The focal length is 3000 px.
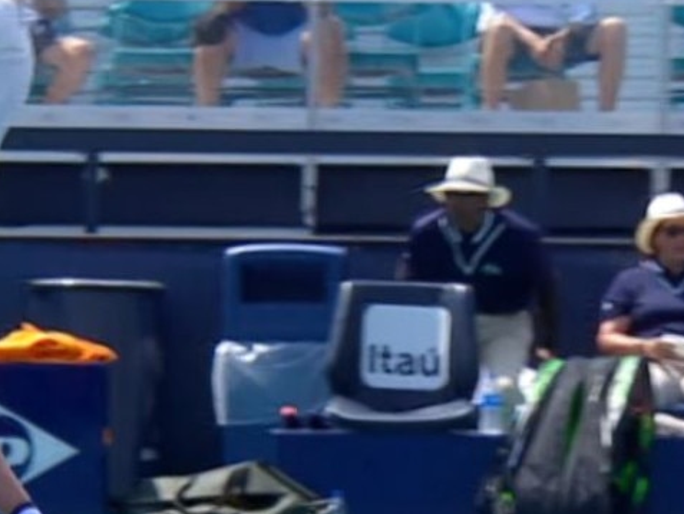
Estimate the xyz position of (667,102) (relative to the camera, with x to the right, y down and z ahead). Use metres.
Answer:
(1.35, -0.64, 12.41)

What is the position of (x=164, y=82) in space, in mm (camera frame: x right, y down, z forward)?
(-735, -721, 12443)

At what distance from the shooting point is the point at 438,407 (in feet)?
35.7

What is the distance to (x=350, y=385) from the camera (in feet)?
36.3

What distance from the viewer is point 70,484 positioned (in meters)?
10.7

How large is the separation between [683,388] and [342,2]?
224 centimetres

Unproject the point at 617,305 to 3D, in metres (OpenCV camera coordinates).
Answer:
(1.07, 0.19, 11.69)

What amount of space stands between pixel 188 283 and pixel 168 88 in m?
0.85

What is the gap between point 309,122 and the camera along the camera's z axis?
1244 cm

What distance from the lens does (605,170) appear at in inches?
499

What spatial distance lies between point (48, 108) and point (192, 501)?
8.13 feet

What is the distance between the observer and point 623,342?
37.8 feet

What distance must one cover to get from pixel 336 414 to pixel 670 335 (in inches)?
58.4

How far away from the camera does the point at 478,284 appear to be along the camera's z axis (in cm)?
1169

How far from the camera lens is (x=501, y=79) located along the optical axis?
40.8 ft

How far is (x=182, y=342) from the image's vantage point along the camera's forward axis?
12217 millimetres

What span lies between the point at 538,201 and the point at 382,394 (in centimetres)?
172

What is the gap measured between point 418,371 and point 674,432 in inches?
38.2
